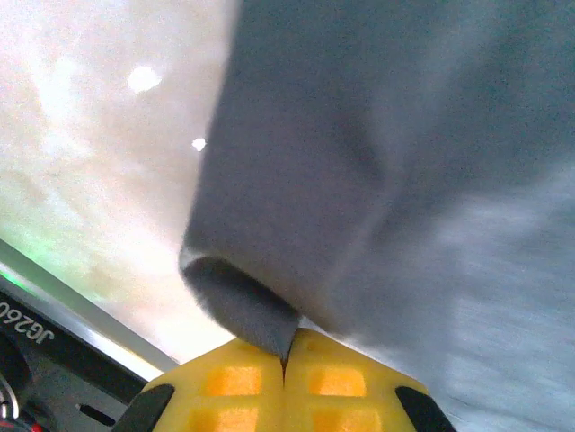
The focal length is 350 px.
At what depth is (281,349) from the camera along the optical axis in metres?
0.08

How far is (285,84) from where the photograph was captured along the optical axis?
77mm

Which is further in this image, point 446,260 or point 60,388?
point 60,388

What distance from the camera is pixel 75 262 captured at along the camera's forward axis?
105mm

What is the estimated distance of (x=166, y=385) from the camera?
0.06 metres

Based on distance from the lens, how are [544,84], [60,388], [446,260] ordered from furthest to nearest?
1. [60,388]
2. [446,260]
3. [544,84]

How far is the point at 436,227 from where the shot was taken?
9.3 cm

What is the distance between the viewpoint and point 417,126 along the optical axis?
0.08 m

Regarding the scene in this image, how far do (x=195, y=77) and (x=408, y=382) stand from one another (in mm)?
76

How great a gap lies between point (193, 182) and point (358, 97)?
45 millimetres

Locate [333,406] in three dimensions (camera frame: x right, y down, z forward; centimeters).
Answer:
(0.9, 3.1, 5.9)

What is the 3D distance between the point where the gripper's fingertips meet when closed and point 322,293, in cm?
2.0

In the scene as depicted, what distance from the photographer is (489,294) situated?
103 mm

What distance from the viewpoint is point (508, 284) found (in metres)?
0.10

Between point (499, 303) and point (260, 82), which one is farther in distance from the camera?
point (499, 303)

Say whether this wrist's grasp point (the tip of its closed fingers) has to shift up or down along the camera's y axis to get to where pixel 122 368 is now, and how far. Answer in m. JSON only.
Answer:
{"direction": "down", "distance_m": 0.023}

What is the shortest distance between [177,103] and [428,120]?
5.7 cm

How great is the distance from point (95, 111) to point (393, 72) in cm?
6.8

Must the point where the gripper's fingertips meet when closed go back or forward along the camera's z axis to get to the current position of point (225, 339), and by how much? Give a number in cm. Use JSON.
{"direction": "forward", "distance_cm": 2.4}

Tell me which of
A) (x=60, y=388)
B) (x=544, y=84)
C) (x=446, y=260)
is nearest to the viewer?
(x=544, y=84)

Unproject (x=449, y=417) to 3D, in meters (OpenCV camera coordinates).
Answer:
(0.064, 0.076, 0.134)

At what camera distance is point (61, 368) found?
123 millimetres

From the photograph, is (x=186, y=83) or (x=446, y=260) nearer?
(x=186, y=83)

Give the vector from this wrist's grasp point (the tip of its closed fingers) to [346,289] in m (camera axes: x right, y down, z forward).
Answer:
(0.018, -0.013, 0.011)

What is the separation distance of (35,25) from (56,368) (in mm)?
109

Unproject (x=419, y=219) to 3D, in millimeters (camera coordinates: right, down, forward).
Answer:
(36, 0, 93)
